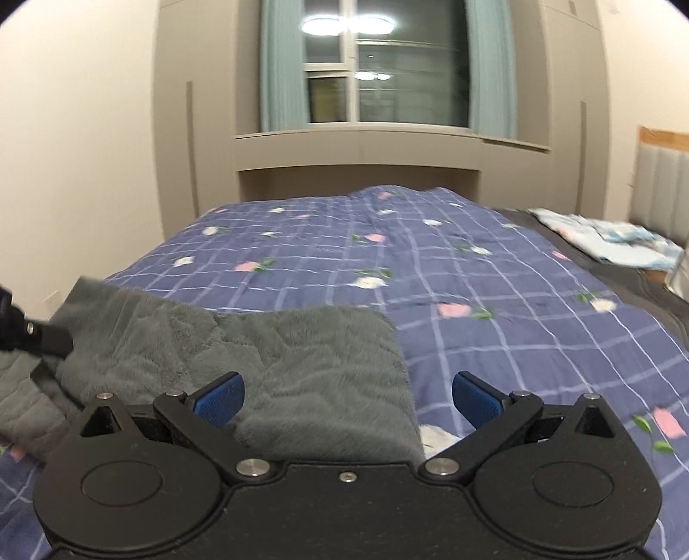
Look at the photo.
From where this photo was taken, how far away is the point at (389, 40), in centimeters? Approximately 186.8cm.
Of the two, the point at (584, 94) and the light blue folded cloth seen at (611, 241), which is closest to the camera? The light blue folded cloth seen at (611, 241).
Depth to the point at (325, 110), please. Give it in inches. Approximately 80.2in.
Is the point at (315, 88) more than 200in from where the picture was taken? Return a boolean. False
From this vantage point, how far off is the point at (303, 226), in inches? Approximately 31.9in.
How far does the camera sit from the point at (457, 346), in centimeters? Approximately 29.9cm.
